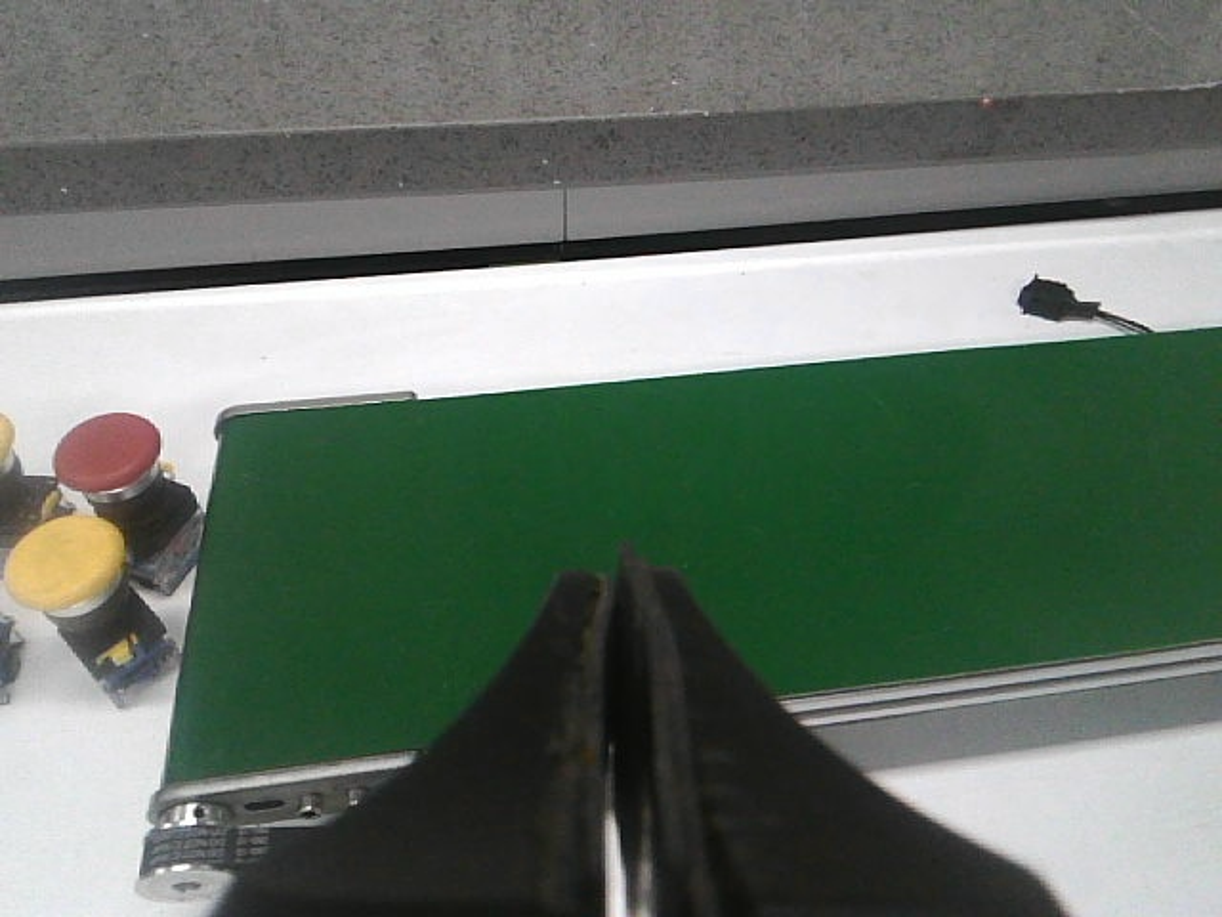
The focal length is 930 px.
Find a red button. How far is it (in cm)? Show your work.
Pixel: (113, 469)
Edge pixels: (56, 454), (159, 454)
Size in pixels = 159 − 56 = 103 px
True size ≈ 3.7 cm
Distance from the camera = focal length × true size ÷ size in pixels = 930 × 3.7 ÷ 103 = 33.4 cm
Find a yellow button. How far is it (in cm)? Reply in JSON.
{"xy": [75, 583], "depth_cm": 31.9}
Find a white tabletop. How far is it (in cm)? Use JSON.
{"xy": [575, 325], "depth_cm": 52.4}
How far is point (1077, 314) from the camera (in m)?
0.538
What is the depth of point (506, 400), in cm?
38.9
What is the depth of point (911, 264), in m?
0.569
